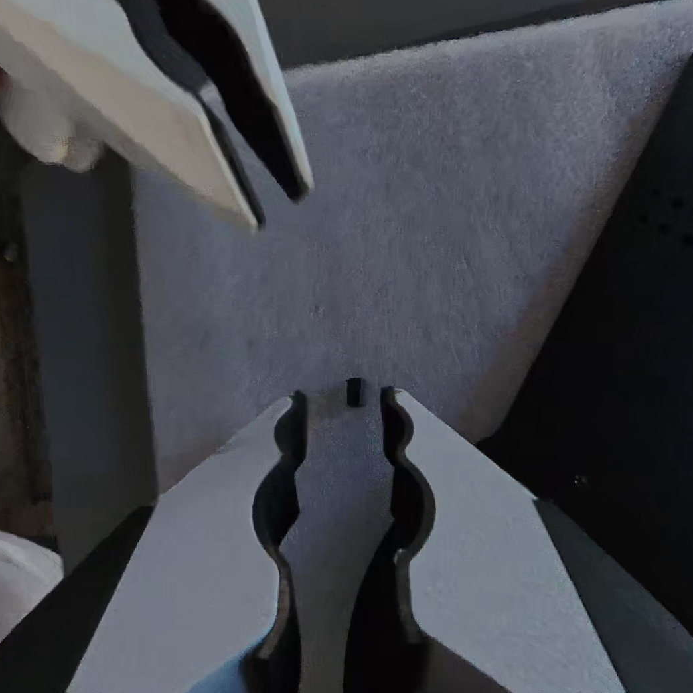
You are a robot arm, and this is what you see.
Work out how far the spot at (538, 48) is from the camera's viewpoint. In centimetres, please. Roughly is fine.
21 cm
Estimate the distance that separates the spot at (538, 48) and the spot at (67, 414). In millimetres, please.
208 mm
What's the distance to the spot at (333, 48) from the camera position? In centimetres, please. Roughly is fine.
69 cm
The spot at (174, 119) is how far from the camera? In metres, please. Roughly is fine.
0.13 m
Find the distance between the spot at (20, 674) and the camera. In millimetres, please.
61 mm
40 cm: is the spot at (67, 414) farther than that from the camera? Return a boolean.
False
